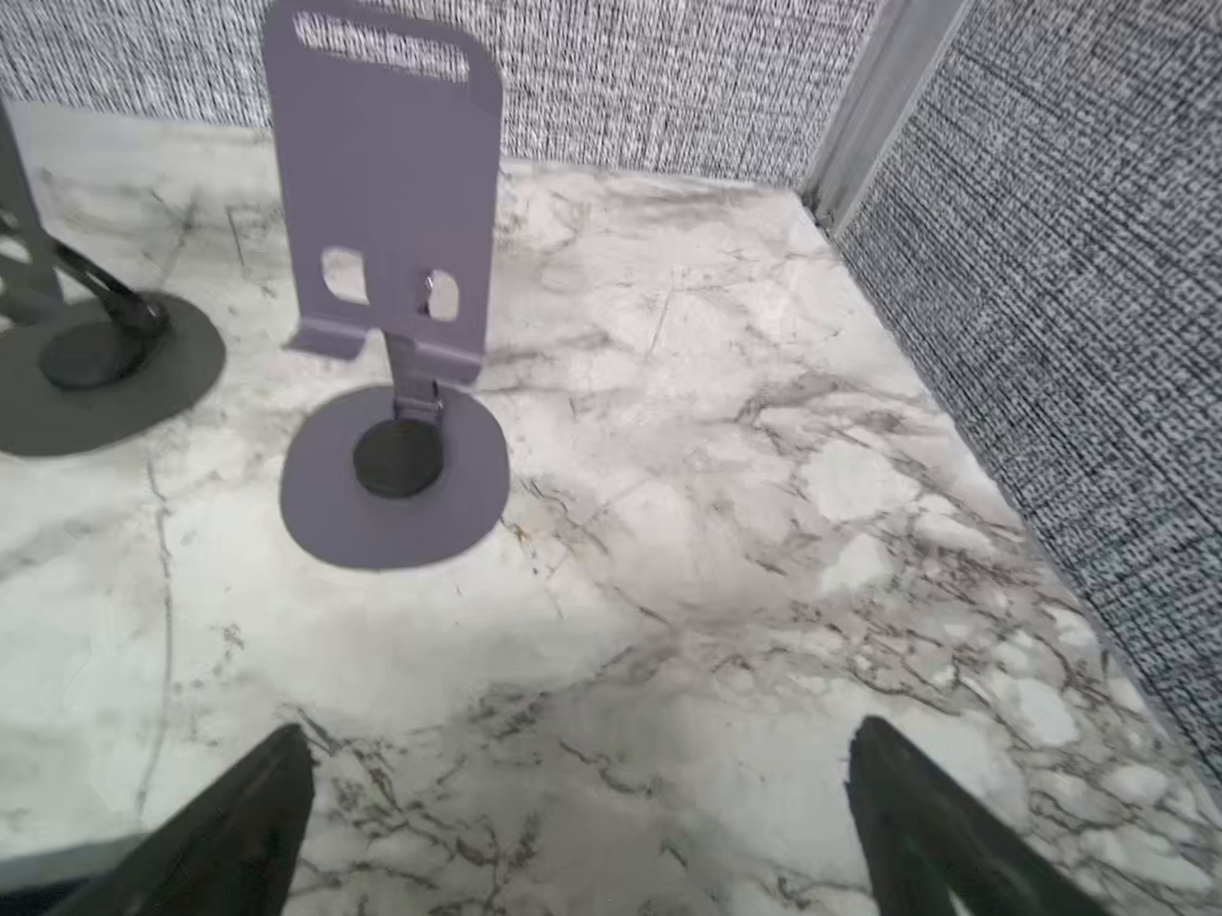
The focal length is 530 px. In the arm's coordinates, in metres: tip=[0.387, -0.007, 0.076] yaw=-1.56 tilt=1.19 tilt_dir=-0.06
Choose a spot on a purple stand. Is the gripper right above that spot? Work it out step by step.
Purple stand: pixel (386, 136)
Going straight down, the gripper lands at: (530, 821)
Offset right in the picture ≈ -0.051 m
Offset up in the picture ≈ 0.119 m
Picture right, in the arm's axes = (cos(yaw), sin(yaw)) = (cos(-1.56), sin(-1.56)) = (0.011, -1.000)
Picture up, in the arm's axes = (-sin(yaw), cos(yaw)) = (1.000, 0.011)
Move = offset right × picture right + offset up × picture up = -0.051 × (0.011, -1.000) + 0.119 × (1.000, 0.011) = (0.118, 0.052) m
Goal = tip + move = (0.387, -0.007) + (0.118, 0.052) = (0.505, 0.045) m
Distance to move = √(0.118² + 0.052²) = 0.129 m
Lined up (within 0.02 m)? 0.129 ≥ 0.02, so no
